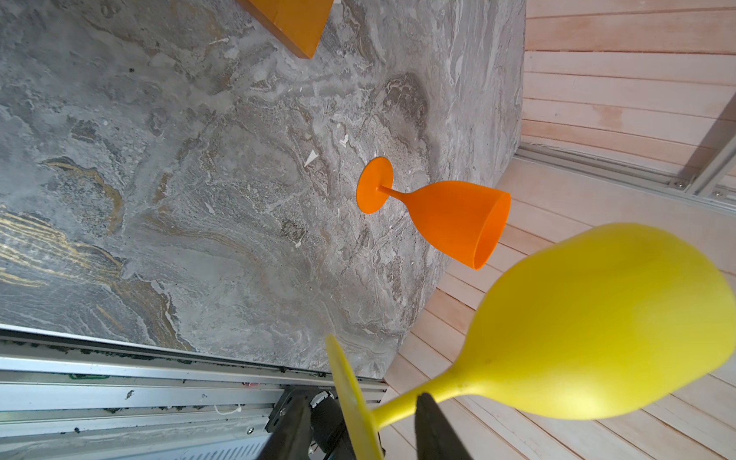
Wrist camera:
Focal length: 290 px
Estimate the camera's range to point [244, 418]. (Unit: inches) 14.7 inches.
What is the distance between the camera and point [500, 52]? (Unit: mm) 541 millimetres.
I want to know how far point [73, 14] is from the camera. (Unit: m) 0.158 metres.
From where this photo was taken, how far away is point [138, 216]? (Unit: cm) 21.0 centimetres.
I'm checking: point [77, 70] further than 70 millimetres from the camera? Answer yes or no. Yes.
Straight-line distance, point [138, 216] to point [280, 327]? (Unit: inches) 8.2 inches.
